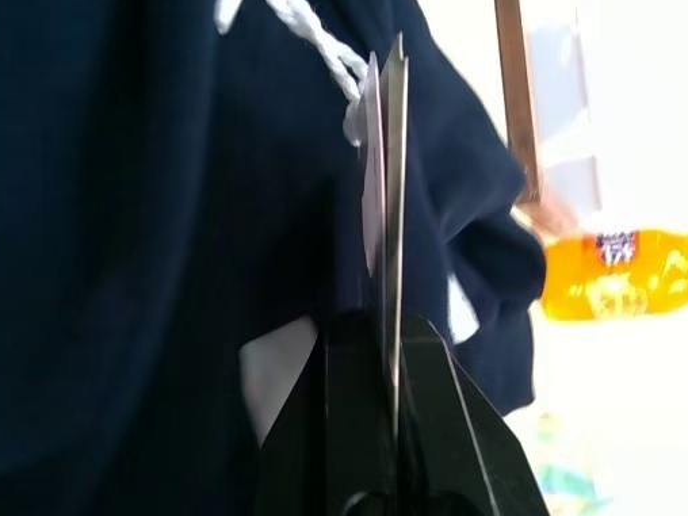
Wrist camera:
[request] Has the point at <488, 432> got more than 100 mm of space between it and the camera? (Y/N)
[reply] N
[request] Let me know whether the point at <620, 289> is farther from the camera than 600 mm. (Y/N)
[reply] N
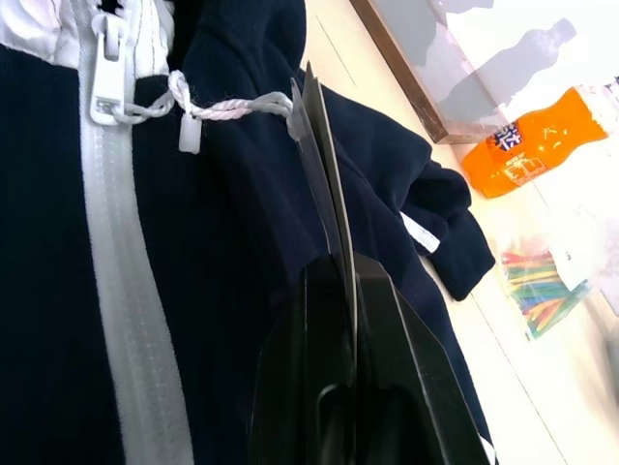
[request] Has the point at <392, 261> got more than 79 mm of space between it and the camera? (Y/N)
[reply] Y
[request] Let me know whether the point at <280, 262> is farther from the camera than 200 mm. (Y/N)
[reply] N
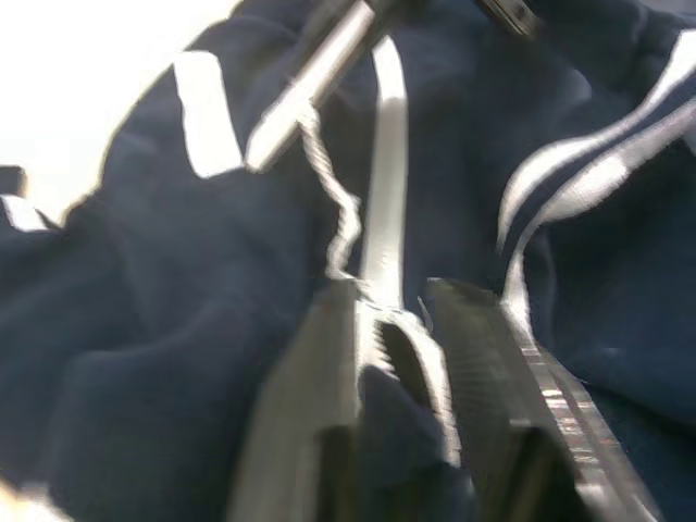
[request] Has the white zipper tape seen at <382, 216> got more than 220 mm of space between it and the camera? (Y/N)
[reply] N
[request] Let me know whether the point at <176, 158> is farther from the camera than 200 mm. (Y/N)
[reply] N
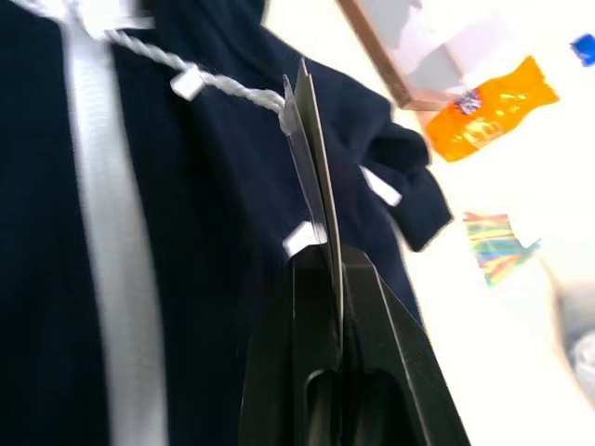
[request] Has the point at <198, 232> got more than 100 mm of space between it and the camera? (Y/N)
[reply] Y
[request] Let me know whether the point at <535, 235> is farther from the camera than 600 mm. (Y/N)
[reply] N
